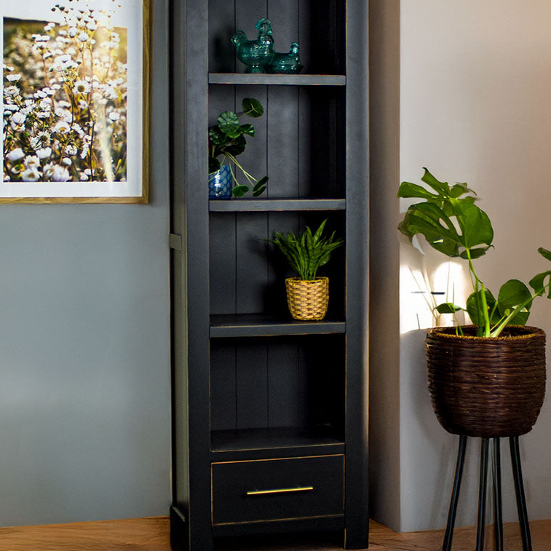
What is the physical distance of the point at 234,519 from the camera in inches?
130

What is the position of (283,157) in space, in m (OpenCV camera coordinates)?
(0.03, -0.43, 3.60)

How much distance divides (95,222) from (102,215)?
0.04 metres

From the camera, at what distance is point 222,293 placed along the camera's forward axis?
356 cm

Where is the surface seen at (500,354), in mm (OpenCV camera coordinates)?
(717, 251, 3126)

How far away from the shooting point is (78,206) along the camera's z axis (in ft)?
11.8

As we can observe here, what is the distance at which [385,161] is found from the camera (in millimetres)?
3557

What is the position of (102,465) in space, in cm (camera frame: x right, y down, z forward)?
(-64, 71, 368)

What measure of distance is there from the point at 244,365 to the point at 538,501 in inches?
48.5

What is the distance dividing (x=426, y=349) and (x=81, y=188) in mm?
1358

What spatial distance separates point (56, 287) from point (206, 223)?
28.1 inches

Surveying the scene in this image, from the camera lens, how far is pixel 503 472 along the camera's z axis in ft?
12.0

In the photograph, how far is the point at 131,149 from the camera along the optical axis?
3596mm

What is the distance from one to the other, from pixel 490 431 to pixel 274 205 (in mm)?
1023

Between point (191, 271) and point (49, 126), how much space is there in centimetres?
80

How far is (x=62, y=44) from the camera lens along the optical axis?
350 centimetres

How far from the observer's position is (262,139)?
3.57 metres

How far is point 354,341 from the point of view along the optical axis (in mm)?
3362
